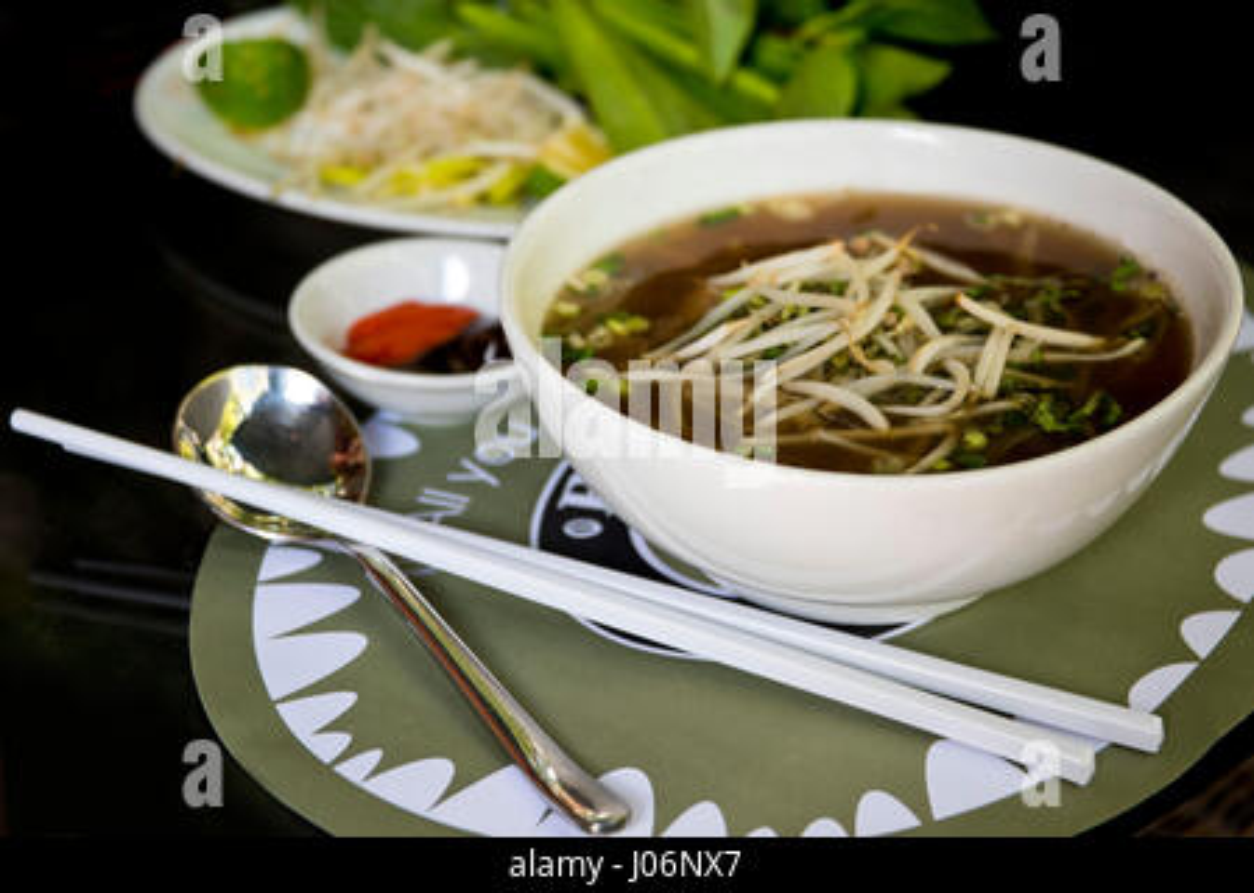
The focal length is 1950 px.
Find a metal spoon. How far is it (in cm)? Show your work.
Position in the image: (342, 467)
Opposite edges: (213, 378), (610, 830)
Apparent span = sqrt((610 - 213)^2 + (830 - 378)^2) = 602 px
True span ≈ 14.8 cm
Depth = focal length * true span / apparent span = 1950 * 14.8 / 602 = 47.9 cm
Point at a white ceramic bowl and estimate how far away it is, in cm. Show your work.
Position in the image: (861, 512)
Opposite edges: (515, 355), (1213, 383)
Apparent span = sqrt((1213 - 515)^2 + (383 - 355)^2) = 699 px
True span ≈ 14.6 cm
Depth = focal length * true span / apparent span = 1950 * 14.6 / 699 = 40.7 cm
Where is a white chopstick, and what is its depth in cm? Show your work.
Position in the image: (599, 604)
Opposite edges: (12, 419), (1093, 763)
Apparent span = sqrt((1093 - 12)^2 + (763 - 419)^2) = 1134 px
True span ≈ 23.5 cm
Depth = focal length * true span / apparent span = 1950 * 23.5 / 1134 = 40.4 cm
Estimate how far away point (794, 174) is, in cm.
52.4
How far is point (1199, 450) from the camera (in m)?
0.479
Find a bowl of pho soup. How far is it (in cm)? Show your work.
Position in the image: (867, 355)
Opposite edges: (509, 339), (1224, 355)
Apparent span = sqrt((1224 - 509)^2 + (355 - 339)^2) = 715 px
True span ≈ 16.7 cm
Depth = focal length * true span / apparent span = 1950 * 16.7 / 715 = 45.5 cm
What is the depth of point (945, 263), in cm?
49.8
